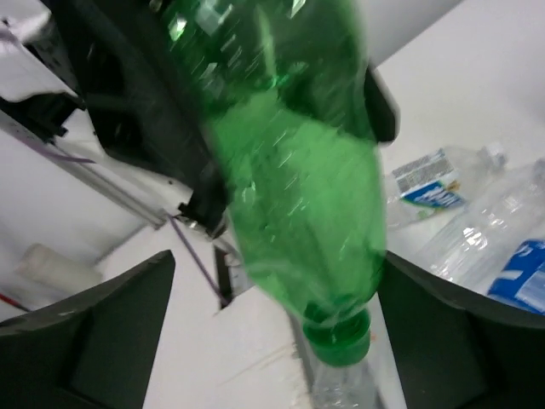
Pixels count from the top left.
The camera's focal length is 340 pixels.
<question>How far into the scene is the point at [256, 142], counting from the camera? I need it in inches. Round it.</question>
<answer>4 inches.</answer>
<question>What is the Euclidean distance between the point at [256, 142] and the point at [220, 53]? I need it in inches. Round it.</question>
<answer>1 inch.</answer>
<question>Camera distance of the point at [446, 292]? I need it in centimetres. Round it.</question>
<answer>9 centimetres.</answer>
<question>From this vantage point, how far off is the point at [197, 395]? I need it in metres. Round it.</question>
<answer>0.51 metres.</answer>
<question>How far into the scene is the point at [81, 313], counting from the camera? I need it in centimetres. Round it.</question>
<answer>8 centimetres.</answer>
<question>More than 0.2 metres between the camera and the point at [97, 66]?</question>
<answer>No.</answer>
